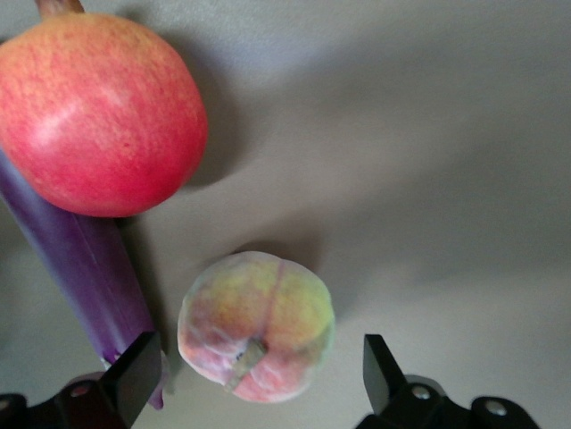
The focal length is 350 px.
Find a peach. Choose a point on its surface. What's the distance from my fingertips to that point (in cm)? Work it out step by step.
Where the fingertips would meet: pixel (265, 341), depth ≈ 16.4 cm
Peach: pixel (256, 326), depth ≈ 15.0 cm
Ahead = object depth − fingertip depth = 15.0 − 16.4 = -1.4 cm
Right of the fingertips ≈ -0.3 cm
Down from the fingertips ≈ -1.2 cm
Straight-line distance = √(ahead² + right² + down²) = √((-1.4)² + (-0.3)² + (-1.2)²) = 1.9 cm
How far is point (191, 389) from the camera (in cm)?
26.5
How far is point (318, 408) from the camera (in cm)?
26.3
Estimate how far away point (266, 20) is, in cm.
15.7
